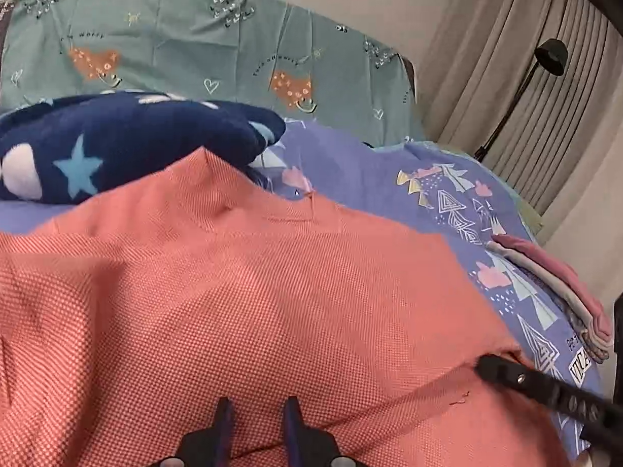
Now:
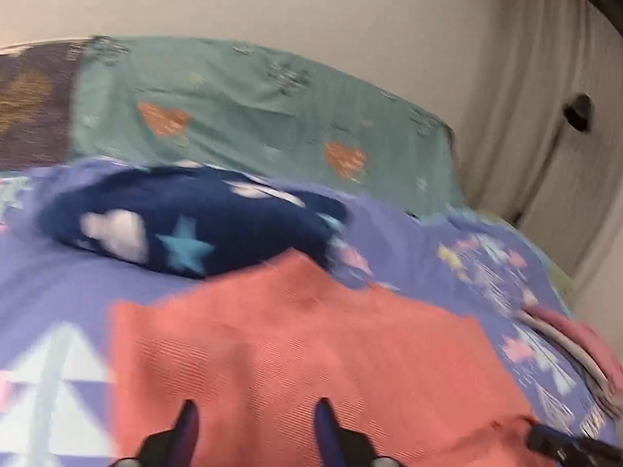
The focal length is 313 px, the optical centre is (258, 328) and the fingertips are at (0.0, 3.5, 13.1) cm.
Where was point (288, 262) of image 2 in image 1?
[189, 161]
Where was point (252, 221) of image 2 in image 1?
[155, 126]
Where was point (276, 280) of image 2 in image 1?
[173, 182]
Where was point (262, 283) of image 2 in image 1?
[155, 188]
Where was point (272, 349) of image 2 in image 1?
[164, 268]
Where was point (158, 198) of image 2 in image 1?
[57, 123]
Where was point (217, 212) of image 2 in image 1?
[119, 124]
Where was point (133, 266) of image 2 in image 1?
[31, 204]
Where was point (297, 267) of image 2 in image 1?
[201, 165]
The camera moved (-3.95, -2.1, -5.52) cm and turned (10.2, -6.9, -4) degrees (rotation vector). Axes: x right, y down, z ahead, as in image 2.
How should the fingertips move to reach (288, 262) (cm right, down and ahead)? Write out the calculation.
Match in image 1: (189, 161)
Lens distortion: too large to triangulate
Estimated depth ≈ 25.1 cm
Right of the camera = (x − centre x) × depth / focal length = (288 − 258) × 25.1 / 313 = 2.4 cm
Down from the camera = (y − centre y) × depth / focal length = (262 − 328) × 25.1 / 313 = -5.3 cm
From the fingertips = (right, down, depth) − fingertips = (2.4, -5.3, 25.1) − (0.0, 3.5, 13.1) = (2.4, -8.8, 12.0) cm
Between the fingers? no
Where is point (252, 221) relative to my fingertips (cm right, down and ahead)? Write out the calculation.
Match in image 1: (155, 126)
Lens distortion: too large to triangulate
Estimated depth ≈ 27.2 cm
Right of the camera ≈ -0.6 cm
Down from the camera ≈ -9.7 cm
From the fingertips = (right, down, depth) − fingertips = (-0.6, -9.7, 27.2) − (0.0, 3.5, 13.1) = (-0.6, -13.2, 14.1) cm
Between the fingers? no
